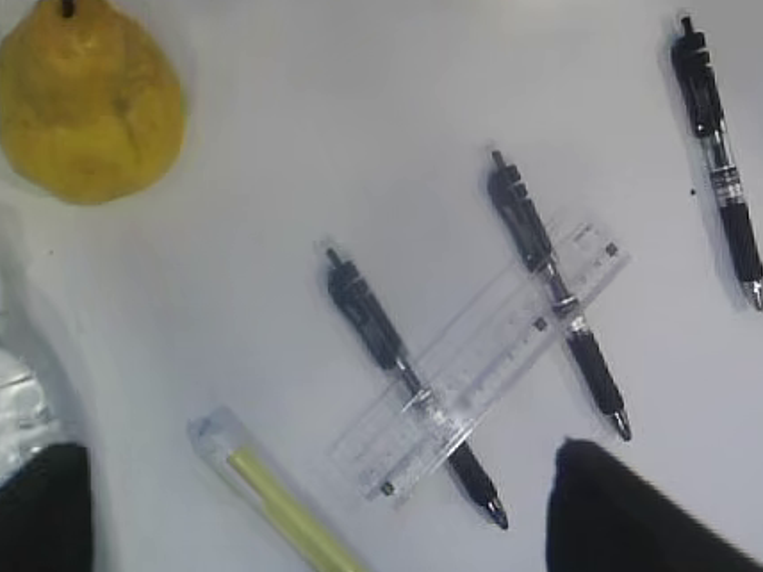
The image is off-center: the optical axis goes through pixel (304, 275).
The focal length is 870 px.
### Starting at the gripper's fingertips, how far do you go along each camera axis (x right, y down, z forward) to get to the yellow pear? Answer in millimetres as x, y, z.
[-73, -92, 166]

